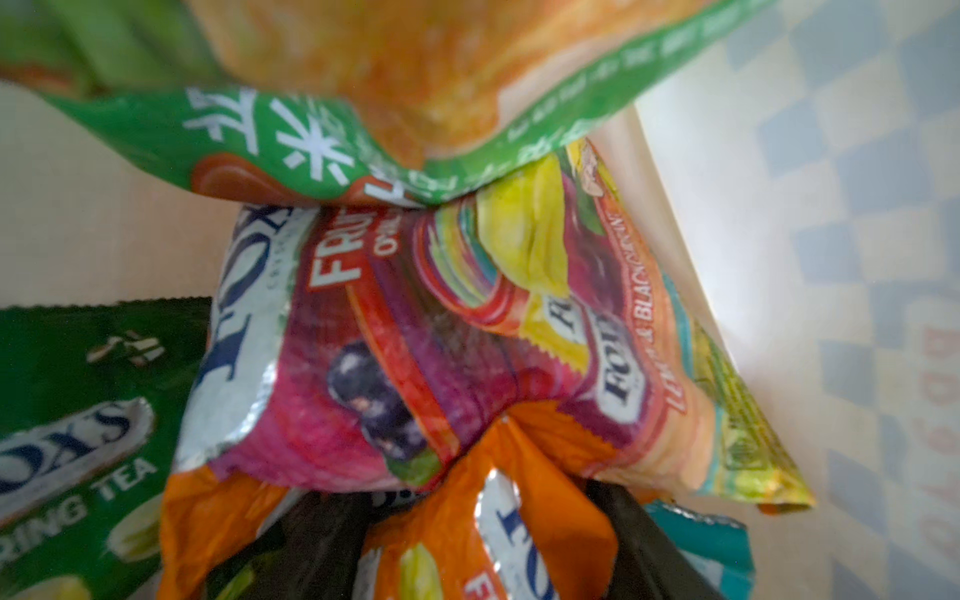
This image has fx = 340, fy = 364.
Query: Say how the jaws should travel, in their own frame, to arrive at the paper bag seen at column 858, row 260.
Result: right 6.8 cm / up 6.7 cm / back 0.6 cm
